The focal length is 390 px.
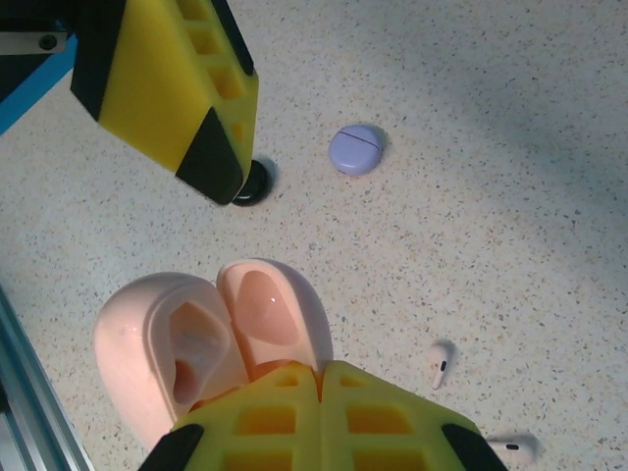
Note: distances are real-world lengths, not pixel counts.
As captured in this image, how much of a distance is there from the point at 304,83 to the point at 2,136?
43.8cm

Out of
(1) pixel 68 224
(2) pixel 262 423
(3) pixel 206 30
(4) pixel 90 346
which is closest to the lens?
(2) pixel 262 423

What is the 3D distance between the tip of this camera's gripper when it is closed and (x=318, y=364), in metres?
0.012

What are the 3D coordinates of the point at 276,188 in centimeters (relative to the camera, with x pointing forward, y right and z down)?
(38.5, -3.9, -5.1)

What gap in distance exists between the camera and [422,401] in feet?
0.232

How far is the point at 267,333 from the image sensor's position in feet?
0.284

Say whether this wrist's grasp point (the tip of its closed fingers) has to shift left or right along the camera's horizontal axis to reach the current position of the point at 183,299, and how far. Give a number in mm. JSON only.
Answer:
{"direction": "left", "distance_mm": 28}

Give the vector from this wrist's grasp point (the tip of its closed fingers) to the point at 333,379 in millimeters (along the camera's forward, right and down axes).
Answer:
(-13, 2, -6)

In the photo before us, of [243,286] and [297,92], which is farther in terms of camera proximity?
[297,92]

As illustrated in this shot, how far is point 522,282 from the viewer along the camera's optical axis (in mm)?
300

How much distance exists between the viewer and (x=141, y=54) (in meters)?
0.105

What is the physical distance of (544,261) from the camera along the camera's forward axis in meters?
0.300

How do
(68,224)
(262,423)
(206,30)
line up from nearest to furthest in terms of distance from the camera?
(262,423) → (206,30) → (68,224)

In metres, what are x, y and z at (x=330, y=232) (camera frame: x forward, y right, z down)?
(0.356, 0.014, -0.007)

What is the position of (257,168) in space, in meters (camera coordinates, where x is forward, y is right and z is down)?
(0.378, -0.057, -0.070)

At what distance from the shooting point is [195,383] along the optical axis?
0.262 ft

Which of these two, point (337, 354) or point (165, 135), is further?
point (337, 354)

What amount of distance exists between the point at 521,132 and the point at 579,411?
0.743ft

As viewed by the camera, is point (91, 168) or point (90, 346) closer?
point (90, 346)

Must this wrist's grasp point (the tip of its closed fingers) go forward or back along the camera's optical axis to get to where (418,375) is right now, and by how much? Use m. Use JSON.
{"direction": "forward", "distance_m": 0.205}

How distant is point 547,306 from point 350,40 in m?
0.330

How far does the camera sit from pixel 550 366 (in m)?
0.277

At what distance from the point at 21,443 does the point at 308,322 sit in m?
0.440

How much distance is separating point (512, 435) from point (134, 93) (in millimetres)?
309

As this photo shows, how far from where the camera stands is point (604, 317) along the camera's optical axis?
0.278m

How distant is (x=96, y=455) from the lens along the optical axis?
13.55 inches

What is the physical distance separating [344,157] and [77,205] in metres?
0.325
